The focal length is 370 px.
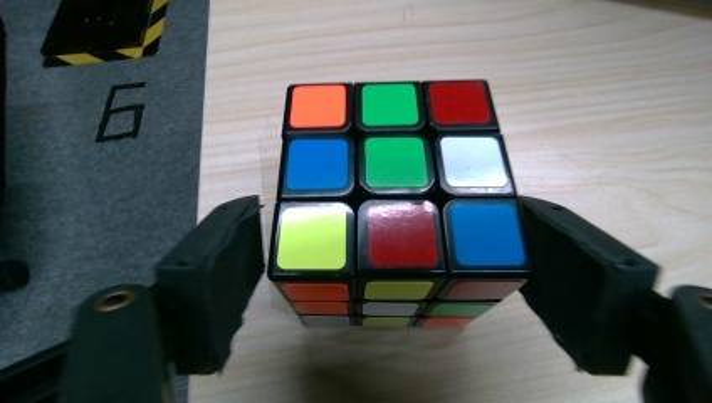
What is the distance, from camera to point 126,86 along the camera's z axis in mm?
1015

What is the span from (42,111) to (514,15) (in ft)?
4.027

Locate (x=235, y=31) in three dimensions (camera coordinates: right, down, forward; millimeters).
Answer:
(-66, -94, 200)

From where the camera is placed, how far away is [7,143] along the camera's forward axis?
36.61 inches

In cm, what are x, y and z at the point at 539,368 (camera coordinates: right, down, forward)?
(5.9, 5.3, 11.6)

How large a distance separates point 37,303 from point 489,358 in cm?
94.0

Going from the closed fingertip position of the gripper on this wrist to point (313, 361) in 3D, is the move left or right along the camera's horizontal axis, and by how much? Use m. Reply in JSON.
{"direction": "left", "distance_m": 0.023}

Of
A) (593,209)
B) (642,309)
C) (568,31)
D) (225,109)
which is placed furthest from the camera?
(568,31)

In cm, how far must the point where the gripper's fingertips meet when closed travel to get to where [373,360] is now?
4.4

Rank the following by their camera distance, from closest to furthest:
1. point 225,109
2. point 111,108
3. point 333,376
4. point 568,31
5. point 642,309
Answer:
point 642,309 → point 333,376 → point 225,109 → point 568,31 → point 111,108

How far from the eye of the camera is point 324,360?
0.118m

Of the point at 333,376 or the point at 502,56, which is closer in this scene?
the point at 333,376

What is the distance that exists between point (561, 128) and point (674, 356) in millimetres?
130

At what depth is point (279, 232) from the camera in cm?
7.5

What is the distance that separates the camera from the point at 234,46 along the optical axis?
0.636 feet

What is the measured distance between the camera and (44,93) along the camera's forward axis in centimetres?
101.2

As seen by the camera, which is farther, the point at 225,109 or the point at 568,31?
the point at 568,31

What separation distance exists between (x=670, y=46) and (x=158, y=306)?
0.253 meters

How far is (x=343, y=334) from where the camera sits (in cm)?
12.1

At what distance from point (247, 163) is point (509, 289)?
0.119m

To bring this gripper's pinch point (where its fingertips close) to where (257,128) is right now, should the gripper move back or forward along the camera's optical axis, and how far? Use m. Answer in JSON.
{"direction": "forward", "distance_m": 0.053}

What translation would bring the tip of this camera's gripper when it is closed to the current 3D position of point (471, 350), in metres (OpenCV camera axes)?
(0.028, 0.041, 0.005)

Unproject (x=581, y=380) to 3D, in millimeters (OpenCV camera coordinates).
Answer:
(71, 56, 114)

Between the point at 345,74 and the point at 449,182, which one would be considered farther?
the point at 345,74

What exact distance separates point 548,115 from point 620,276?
12.9cm

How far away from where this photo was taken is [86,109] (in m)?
0.977

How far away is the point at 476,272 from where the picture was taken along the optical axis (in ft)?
0.246
